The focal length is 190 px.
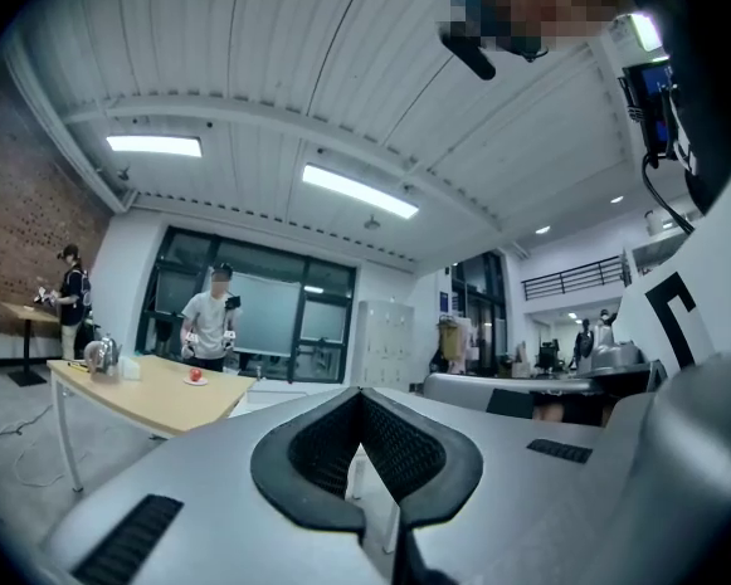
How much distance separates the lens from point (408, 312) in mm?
3121

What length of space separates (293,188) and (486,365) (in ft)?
20.793

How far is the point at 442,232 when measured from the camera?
2747 millimetres

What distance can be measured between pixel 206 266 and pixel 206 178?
4.562ft

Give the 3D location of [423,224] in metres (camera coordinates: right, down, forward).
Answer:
(0.842, -0.986, 2.632)

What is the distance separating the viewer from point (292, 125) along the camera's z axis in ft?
3.738

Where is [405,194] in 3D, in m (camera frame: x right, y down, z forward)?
(0.481, -1.162, 2.097)

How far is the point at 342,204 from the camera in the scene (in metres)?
2.379

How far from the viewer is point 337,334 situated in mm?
3318

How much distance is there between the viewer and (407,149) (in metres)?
1.518

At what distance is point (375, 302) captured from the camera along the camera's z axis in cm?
290.4

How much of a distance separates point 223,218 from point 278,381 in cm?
268.9

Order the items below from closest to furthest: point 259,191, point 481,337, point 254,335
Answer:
point 259,191 → point 254,335 → point 481,337

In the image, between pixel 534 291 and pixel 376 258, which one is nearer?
pixel 376 258

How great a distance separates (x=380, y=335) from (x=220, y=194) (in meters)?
3.133

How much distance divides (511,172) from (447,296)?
303.5 cm

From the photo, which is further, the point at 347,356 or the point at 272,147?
the point at 347,356

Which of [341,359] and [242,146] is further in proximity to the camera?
[341,359]

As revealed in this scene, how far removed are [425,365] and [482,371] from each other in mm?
2677

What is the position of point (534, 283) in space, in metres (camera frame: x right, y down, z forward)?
(6.481, -0.353, 5.998)

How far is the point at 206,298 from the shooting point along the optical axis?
1.315m

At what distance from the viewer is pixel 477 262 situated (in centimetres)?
570.3

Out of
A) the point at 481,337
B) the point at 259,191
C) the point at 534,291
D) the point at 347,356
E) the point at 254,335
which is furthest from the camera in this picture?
the point at 534,291
